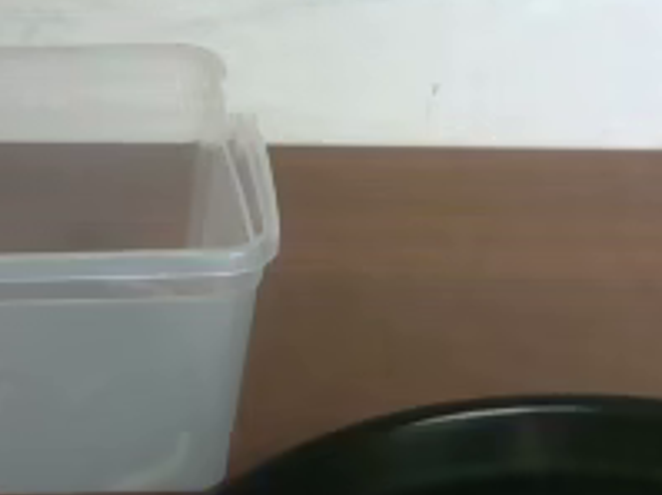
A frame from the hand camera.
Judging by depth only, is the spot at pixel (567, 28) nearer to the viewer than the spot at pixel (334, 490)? nope
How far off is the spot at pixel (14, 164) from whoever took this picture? approximately 45.8 cm
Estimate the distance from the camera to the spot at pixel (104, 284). approximately 29.5 cm
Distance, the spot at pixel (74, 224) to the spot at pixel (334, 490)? approximately 19.1 cm
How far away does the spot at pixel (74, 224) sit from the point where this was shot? approximately 47.7 cm
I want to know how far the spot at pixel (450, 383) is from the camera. approximately 44.0 cm
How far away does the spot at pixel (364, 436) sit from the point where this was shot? approximately 36.4 cm
